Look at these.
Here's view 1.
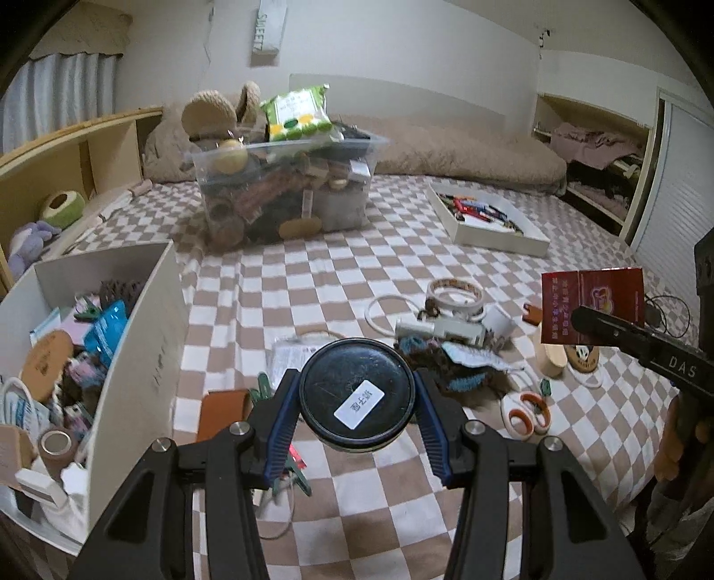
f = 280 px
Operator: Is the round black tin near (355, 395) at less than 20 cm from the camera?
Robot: yes
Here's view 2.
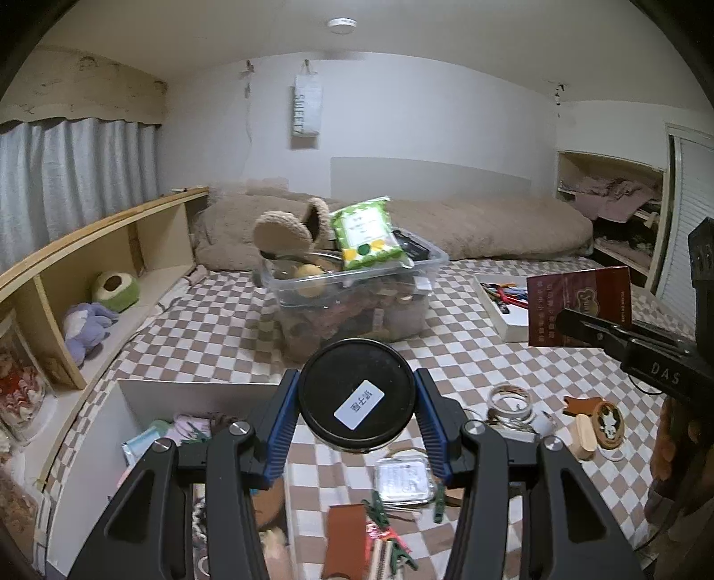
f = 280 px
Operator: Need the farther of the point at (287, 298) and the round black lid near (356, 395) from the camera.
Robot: the point at (287, 298)
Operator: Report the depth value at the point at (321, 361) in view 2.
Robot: around 11.3 cm
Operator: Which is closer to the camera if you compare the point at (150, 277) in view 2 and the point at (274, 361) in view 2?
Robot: the point at (274, 361) in view 2
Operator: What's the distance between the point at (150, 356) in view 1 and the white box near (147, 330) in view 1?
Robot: around 2.2 cm
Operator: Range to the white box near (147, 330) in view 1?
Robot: around 17.9 cm
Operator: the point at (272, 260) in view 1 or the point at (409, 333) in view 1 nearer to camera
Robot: the point at (409, 333) in view 1
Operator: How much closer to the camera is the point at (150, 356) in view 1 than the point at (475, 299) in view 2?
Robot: 60.1 cm
